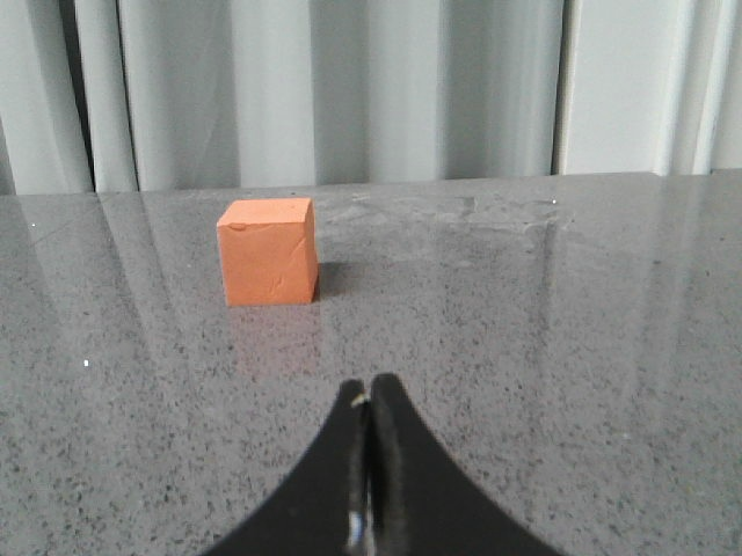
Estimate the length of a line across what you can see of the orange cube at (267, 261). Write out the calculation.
Actual size ~ 8.1 cm
Edge pixels: (265, 199), (269, 304)
Size in pixels = sqrt((269 - 265)**2 + (304 - 199)**2) = 105 px
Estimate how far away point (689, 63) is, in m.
0.66
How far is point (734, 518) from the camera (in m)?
0.21
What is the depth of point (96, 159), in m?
0.72
